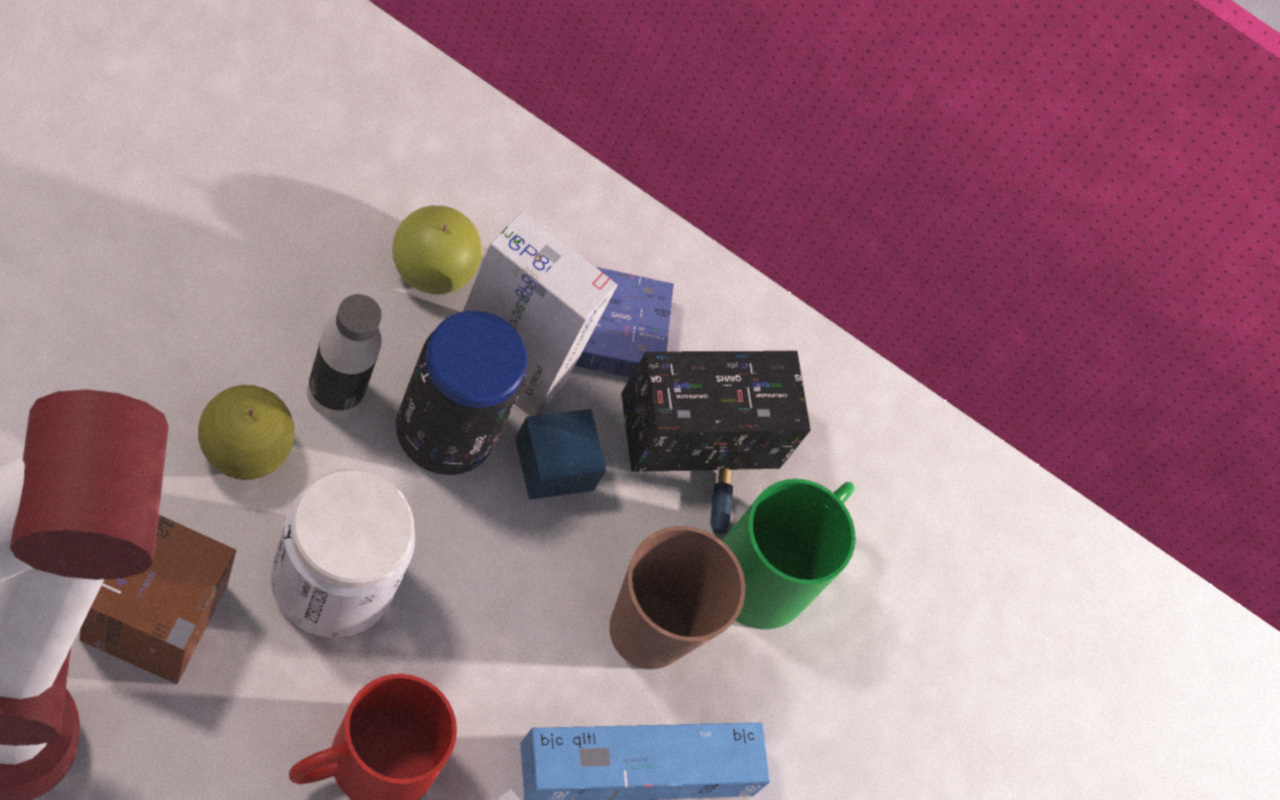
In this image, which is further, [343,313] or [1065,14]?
[1065,14]

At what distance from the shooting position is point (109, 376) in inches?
62.73

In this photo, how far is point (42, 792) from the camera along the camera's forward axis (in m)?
1.452

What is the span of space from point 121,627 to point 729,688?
0.443 metres

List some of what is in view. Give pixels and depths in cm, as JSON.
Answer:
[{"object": "box", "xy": [714, 410], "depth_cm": 161.9}]

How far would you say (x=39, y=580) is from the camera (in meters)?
1.122

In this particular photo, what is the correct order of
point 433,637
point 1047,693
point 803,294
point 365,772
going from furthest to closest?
point 803,294, point 1047,693, point 433,637, point 365,772

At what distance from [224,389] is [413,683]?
0.919 ft

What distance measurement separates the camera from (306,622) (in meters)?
1.532

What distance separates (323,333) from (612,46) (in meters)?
0.522

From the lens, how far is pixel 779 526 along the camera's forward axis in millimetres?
1657

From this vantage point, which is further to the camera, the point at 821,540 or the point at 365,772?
the point at 821,540

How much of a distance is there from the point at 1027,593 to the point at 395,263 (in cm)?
54.9

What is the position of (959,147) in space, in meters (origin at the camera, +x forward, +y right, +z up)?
(1.799, 0.261, 0.206)

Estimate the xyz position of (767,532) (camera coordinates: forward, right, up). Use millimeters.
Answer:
(1671, 97, -100)

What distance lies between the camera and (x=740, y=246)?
207.3cm

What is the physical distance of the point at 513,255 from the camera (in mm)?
1518

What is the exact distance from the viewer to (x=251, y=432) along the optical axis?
1538 mm
